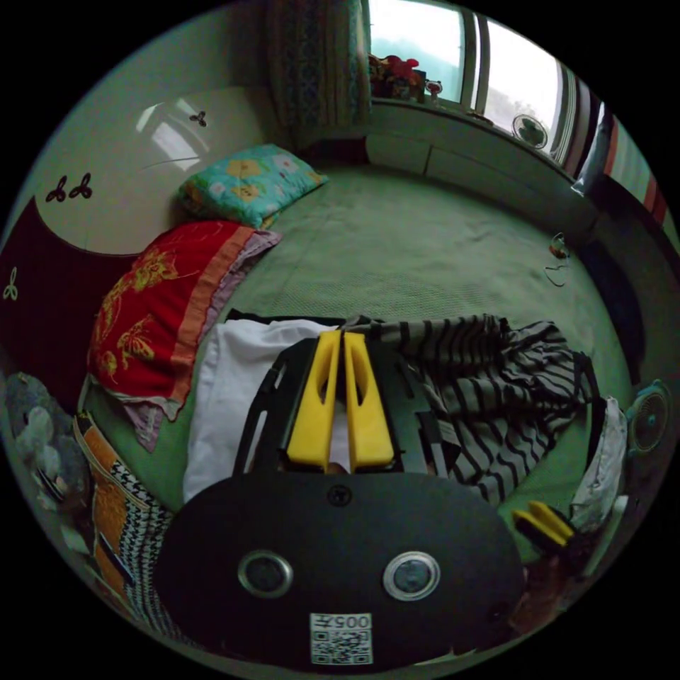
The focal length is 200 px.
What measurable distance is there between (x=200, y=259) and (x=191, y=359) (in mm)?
238

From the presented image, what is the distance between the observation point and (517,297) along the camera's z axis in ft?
1.451

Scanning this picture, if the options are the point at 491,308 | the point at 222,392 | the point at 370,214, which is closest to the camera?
the point at 222,392

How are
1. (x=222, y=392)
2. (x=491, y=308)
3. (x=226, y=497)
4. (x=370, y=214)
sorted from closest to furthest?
(x=226, y=497)
(x=222, y=392)
(x=491, y=308)
(x=370, y=214)

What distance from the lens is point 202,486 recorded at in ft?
0.585

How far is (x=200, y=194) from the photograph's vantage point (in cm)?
41.8

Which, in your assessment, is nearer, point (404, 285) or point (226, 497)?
point (226, 497)

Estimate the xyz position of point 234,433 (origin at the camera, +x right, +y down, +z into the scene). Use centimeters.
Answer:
(-13.4, 10.5, 20.5)

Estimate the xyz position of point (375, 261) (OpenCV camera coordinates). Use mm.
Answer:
(78, -215, 479)

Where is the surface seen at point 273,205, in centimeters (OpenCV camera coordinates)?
(-23.7, -46.3, 53.4)

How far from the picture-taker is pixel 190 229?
41.2 cm

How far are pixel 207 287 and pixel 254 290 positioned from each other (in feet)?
0.379

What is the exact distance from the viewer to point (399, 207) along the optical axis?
24.99 inches

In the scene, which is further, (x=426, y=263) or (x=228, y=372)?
(x=426, y=263)

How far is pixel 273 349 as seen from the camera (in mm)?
238

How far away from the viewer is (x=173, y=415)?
299 mm

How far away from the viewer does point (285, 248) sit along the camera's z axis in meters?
0.513

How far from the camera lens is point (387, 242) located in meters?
0.519

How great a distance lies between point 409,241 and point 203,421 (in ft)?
2.079

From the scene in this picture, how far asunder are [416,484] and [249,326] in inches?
10.47

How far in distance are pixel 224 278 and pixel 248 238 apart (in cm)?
14.0

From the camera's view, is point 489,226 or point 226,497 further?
point 489,226
